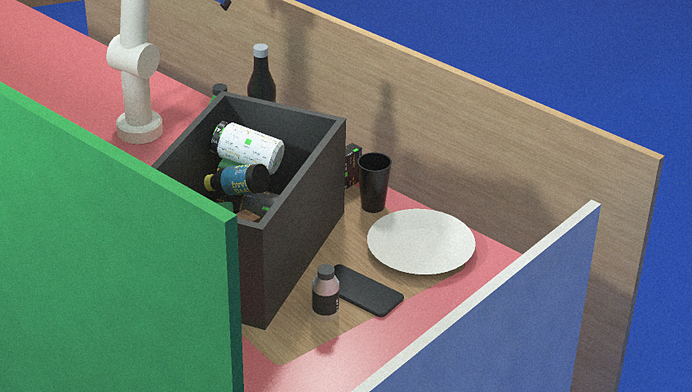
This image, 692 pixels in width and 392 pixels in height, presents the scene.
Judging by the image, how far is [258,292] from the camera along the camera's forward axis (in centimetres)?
213.9

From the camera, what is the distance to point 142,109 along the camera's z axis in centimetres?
263.7

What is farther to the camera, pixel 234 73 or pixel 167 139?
pixel 234 73

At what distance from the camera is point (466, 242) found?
2376 mm

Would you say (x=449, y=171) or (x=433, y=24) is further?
(x=433, y=24)

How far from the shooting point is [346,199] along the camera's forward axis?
98.83 inches

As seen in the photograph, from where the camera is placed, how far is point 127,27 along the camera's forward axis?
2535 millimetres

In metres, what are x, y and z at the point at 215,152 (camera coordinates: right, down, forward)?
(-0.247, -0.082, 2.347)

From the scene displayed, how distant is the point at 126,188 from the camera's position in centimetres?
156.3

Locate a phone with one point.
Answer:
[366,291]

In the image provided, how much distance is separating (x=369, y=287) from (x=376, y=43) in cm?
76.8

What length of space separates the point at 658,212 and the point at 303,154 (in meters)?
1.736

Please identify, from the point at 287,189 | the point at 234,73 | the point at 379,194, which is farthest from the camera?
the point at 234,73

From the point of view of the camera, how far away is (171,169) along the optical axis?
88.79 inches

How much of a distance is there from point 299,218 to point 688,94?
2.553m

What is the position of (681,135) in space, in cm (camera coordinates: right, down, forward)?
(112.3, -20.1, 416.4)

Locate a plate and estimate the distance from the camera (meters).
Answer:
(421,241), 2.395 meters

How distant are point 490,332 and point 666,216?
6.177ft

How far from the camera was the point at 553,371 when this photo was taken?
2355mm
